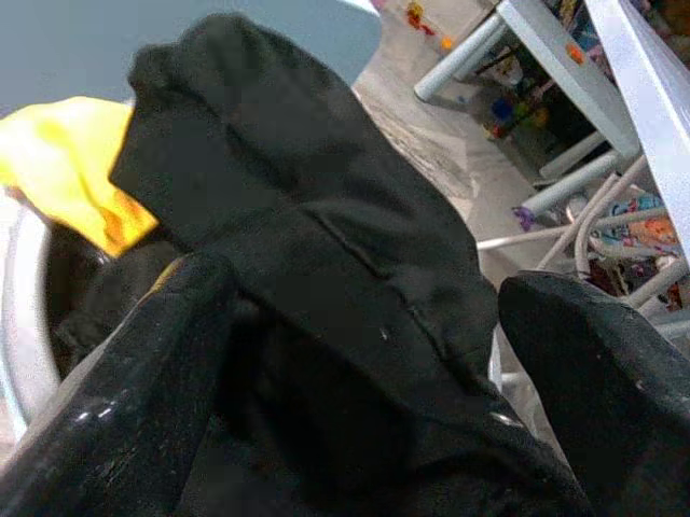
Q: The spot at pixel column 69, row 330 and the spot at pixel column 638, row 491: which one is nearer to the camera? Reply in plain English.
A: Between the spot at pixel column 69, row 330 and the spot at pixel column 638, row 491, the one closer to the camera is the spot at pixel column 638, row 491.
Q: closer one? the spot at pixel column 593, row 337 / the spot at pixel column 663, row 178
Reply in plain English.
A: Of the spot at pixel column 593, row 337 and the spot at pixel column 663, row 178, nearest the camera position is the spot at pixel column 593, row 337.
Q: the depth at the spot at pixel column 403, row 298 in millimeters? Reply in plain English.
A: In this image, the depth of the spot at pixel column 403, row 298 is roughly 183 mm.
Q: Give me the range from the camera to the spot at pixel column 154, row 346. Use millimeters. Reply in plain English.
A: The spot at pixel column 154, row 346 appears at a camera distance of 63 mm.
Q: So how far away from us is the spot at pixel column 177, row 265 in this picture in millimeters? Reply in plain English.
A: The camera is separated from the spot at pixel column 177, row 265 by 87 mm.
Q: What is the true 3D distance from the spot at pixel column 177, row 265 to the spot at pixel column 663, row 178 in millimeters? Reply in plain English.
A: The segment joining the spot at pixel column 177, row 265 and the spot at pixel column 663, row 178 has a length of 574 mm.
